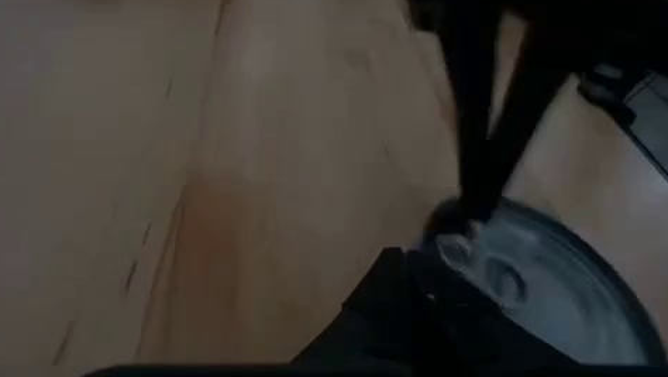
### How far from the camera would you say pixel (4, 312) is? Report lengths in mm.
Pixel (4, 312) sits about 114 mm away.

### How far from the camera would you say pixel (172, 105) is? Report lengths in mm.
Pixel (172, 105) sits about 191 mm away.

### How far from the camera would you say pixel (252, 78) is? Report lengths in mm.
Pixel (252, 78) sits about 228 mm away.

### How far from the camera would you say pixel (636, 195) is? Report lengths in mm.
Pixel (636, 195) sits about 288 mm away.

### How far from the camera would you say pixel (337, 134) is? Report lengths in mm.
Pixel (337, 134) sits about 217 mm away.

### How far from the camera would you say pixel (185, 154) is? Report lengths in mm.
Pixel (185, 154) sits about 173 mm away.

